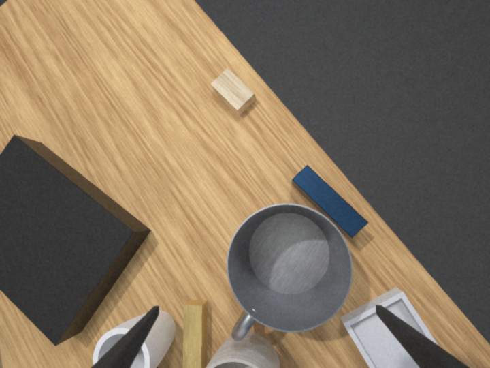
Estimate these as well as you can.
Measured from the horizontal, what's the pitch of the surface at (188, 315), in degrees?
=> roughly 0 degrees
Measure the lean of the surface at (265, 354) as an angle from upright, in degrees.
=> roughly 3 degrees
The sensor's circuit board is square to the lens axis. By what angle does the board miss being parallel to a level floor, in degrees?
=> roughly 12 degrees
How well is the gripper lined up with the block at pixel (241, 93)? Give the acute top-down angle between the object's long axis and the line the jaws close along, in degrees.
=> roughly 47 degrees
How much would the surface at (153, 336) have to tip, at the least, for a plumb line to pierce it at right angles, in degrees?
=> roughly 88 degrees
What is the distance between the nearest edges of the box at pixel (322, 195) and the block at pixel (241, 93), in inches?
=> roughly 3.6 inches
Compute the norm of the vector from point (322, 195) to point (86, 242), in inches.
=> roughly 9.0 inches
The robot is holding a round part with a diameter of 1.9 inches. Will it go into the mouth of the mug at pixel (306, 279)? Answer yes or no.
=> yes
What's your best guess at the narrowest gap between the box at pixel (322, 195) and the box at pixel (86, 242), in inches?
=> roughly 6.1 inches
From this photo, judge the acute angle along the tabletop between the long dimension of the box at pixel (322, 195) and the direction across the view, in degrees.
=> roughly 46 degrees
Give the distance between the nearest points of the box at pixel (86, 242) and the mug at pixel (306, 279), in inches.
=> roughly 4.0 inches
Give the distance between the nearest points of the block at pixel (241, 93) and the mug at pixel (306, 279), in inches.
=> roughly 4.3 inches
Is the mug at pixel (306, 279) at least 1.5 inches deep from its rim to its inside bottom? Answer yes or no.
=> yes
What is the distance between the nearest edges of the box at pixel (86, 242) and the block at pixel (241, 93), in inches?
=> roughly 6.1 inches
